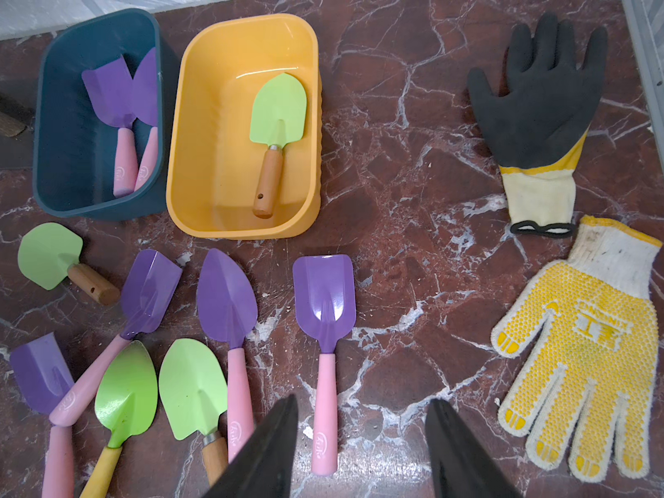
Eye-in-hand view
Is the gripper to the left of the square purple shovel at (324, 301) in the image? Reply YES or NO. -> NO
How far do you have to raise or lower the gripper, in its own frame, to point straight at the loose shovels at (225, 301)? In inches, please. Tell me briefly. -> Go 4.4 inches down.
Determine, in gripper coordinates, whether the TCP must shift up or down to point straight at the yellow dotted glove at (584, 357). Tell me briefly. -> The gripper should go down.
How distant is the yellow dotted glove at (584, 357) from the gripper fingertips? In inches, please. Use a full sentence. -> From the fingertips, the distance to the yellow dotted glove at (584, 357) comes to 11.5 inches.
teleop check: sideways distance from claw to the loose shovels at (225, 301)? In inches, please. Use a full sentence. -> The lateral offset of the loose shovels at (225, 301) from the gripper fingertips is 6.4 inches left.
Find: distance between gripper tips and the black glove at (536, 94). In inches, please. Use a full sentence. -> The gap from the gripper tips to the black glove at (536, 94) is around 13.9 inches.
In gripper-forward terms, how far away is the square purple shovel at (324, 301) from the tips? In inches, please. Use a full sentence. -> In the pointing direction, the distance still to close between the jaws and the square purple shovel at (324, 301) is 7.7 inches.
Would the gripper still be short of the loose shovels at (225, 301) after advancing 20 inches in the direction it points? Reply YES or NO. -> NO
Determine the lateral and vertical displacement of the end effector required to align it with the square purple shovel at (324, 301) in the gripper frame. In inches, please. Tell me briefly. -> The gripper should go 1.7 inches left and 4.0 inches down.
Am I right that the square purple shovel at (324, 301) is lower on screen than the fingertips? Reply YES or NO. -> NO.
